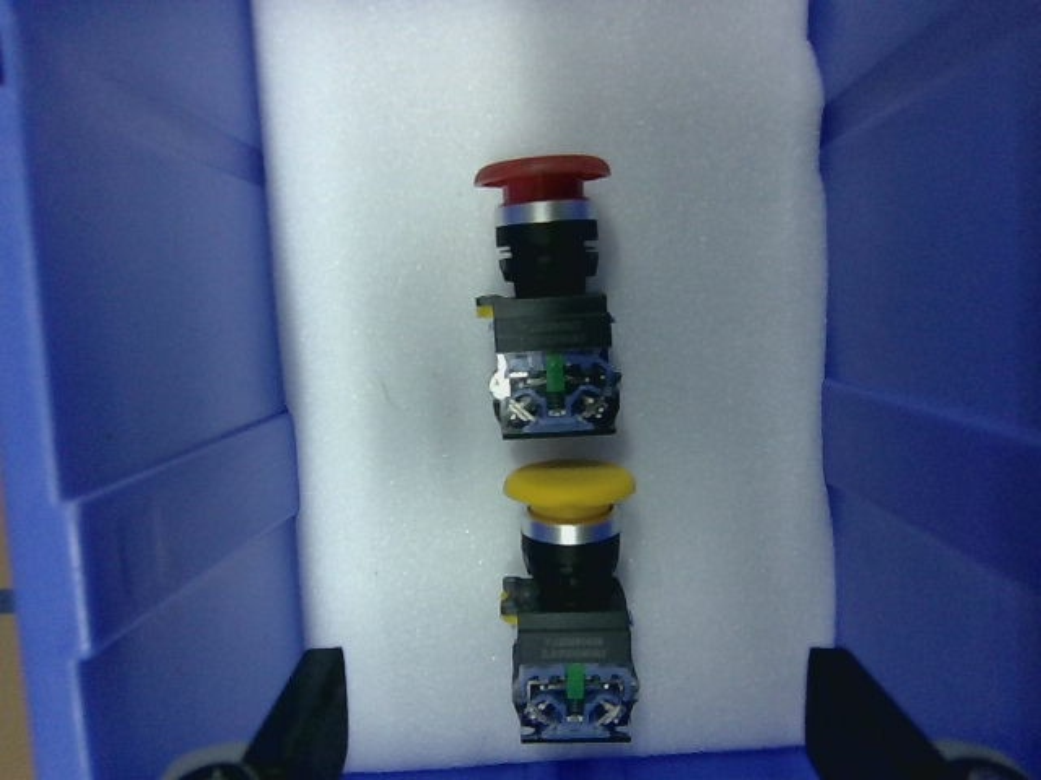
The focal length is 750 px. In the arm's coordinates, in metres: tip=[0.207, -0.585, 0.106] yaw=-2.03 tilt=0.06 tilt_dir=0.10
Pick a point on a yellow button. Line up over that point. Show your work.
Yellow button: pixel (565, 491)
Where the gripper would land: (576, 580)
Gap right in the image ~ -0.003 m
Gap up in the image ~ 0.026 m
Image right, in the arm's axes = (cos(yaw), sin(yaw)) = (cos(-2.03), sin(-2.03)) = (-0.443, -0.896)
Image up, in the arm's axes = (-sin(yaw), cos(yaw)) = (0.896, -0.443)
Move = gap right * image right + gap up * image up = -0.003 * (-0.443, -0.896) + 0.026 * (0.896, -0.443) = (0.025, -0.009) m
Target = tip + move = (0.207, -0.585) + (0.025, -0.009) = (0.232, -0.594) m
Distance to move = sqrt(0.025**2 + (-0.009)**2) = 0.027 m
Already lined up (within 0.02 m)? 0.027 >= 0.02, so no
